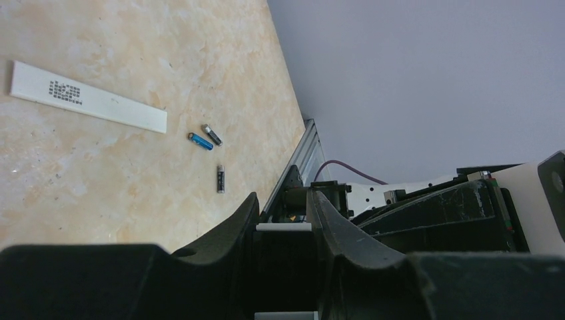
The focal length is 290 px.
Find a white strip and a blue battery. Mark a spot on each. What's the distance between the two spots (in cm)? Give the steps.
White strip: at (90, 101), depth: about 27.7 cm
Blue battery: at (194, 138), depth: about 39.6 cm
Gap across the image: about 6.9 cm
Depth gap = 39.6 - 27.7 = 11.9 cm
Distance = sqrt(gap across the image^2 + depth gap^2) = sqrt(6.9^2 + 11.9^2) = 13.8 cm
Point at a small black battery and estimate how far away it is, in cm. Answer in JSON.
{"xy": [220, 167], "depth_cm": 45.0}
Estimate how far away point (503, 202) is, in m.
0.161
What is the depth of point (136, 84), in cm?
32.6
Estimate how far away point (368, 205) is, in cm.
53.0
